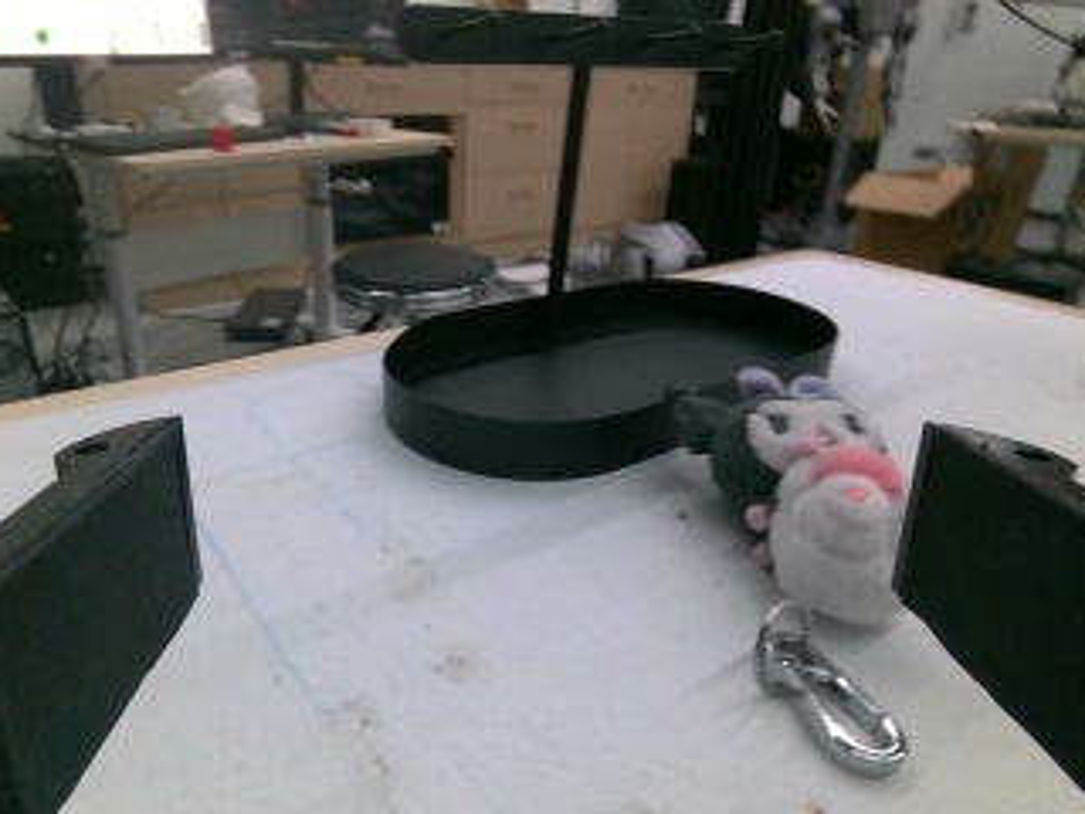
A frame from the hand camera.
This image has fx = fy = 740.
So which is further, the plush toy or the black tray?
the black tray
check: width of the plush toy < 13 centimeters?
yep
